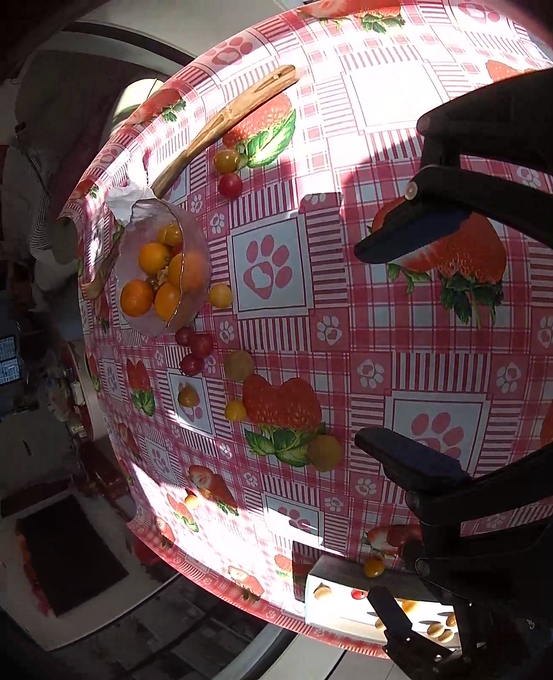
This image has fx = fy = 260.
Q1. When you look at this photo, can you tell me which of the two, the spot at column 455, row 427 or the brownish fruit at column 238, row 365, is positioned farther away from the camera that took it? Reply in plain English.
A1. It would be the brownish fruit at column 238, row 365.

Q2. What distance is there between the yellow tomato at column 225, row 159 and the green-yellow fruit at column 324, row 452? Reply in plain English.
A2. roughly 0.24 meters

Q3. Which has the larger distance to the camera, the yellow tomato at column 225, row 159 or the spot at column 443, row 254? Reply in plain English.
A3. The yellow tomato at column 225, row 159 is deeper.

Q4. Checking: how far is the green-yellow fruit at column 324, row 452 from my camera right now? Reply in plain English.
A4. It's 0.17 meters away.

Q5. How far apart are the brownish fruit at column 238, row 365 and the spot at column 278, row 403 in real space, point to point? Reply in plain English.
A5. 0.04 meters

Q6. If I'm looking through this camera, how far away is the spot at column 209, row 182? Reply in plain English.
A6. 0.20 meters, roughly.

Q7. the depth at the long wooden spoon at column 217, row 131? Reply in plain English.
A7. Close to 0.17 meters.

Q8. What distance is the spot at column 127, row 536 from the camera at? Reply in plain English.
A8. I'd say 1.73 meters.

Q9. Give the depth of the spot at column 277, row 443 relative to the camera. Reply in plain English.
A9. About 0.22 meters from the camera.

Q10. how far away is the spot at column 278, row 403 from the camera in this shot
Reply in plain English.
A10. Maybe 0.21 meters.

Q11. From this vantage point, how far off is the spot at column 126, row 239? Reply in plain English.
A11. 0.21 meters from the camera.

